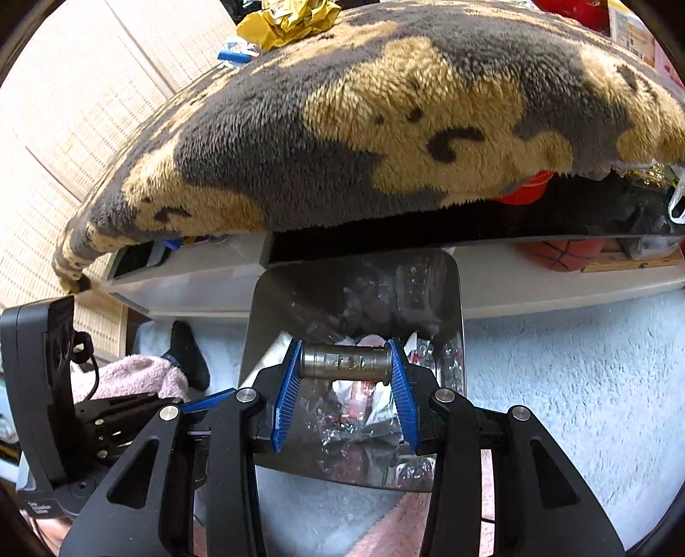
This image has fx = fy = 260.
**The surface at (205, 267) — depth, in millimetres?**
319 mm

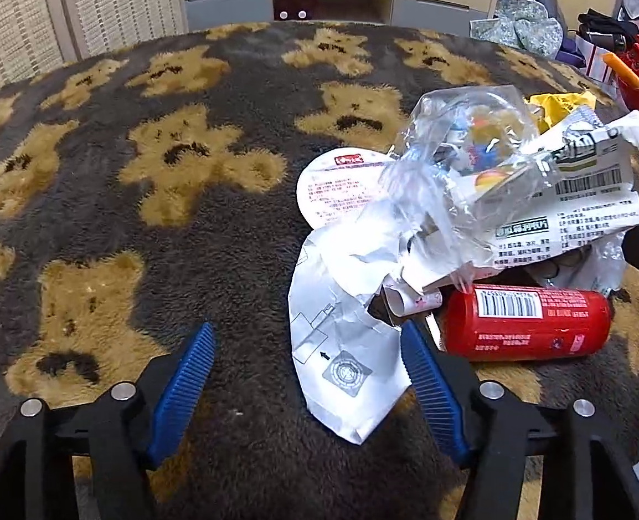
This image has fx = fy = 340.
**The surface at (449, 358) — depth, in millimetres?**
91 mm

